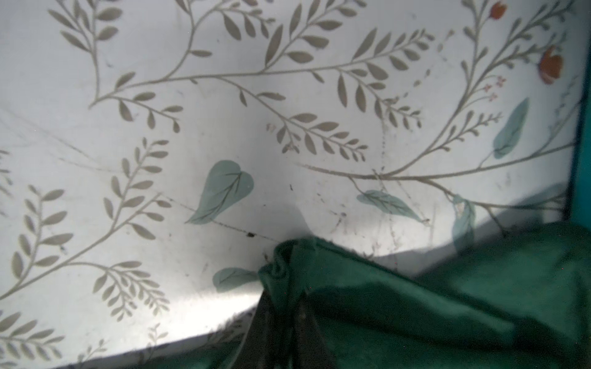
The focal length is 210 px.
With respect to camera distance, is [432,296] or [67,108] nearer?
[67,108]

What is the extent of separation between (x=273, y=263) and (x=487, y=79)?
133 millimetres

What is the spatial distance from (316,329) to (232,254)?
0.045 metres

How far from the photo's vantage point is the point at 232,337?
10.2 cm

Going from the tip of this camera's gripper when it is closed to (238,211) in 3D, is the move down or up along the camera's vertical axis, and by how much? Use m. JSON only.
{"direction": "up", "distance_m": 0.038}

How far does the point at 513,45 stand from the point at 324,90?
3.81 inches

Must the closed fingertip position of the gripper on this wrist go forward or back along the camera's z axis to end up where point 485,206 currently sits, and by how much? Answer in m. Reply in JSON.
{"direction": "forward", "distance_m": 0.019}

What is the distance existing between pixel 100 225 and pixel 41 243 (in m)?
0.022

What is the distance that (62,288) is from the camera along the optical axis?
85 mm

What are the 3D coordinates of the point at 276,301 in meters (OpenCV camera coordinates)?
(-0.003, 0.044, 0.080)

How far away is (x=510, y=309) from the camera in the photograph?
0.111 meters

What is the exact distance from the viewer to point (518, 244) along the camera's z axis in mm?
111

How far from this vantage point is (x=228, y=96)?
83mm

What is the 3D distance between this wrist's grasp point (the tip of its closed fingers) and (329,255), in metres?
0.029

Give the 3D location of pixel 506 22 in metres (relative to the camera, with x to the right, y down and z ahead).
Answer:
(0.104, -0.069, 0.097)

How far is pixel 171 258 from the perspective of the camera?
0.297ft

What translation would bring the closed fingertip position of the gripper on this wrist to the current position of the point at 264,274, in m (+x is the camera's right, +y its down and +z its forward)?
(-0.009, -0.009, 0.003)

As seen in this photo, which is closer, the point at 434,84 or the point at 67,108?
the point at 67,108

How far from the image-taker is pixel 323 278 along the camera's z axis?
10.1 cm

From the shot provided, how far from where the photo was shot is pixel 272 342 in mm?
64

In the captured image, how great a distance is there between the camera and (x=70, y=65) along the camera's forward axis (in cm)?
7.3

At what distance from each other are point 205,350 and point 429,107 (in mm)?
153

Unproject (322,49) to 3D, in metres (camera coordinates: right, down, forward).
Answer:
(0.016, -0.051, 0.086)

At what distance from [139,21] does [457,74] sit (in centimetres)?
13.6
